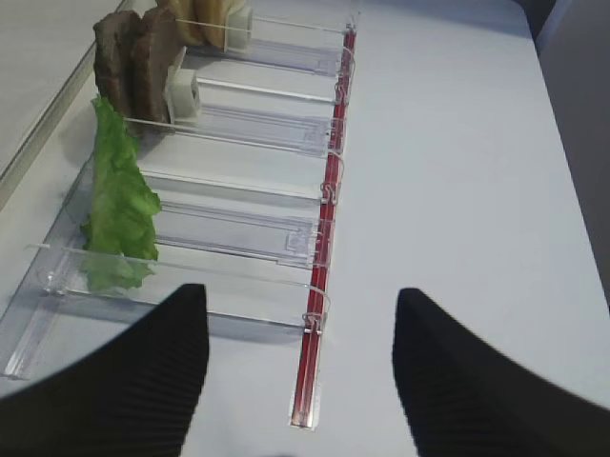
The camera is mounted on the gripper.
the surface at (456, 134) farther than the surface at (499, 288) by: 9.5 cm
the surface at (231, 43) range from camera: 49.5 cm
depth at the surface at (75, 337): 32.1 cm
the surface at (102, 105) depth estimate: 34.1 cm
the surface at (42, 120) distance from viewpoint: 41.8 cm
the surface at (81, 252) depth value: 32.1 cm
